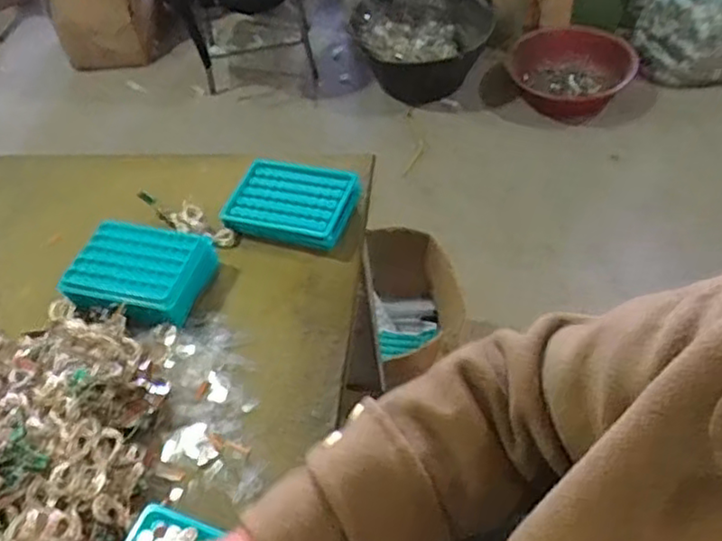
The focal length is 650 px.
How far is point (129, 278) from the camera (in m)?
0.641
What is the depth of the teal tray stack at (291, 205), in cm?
71.8
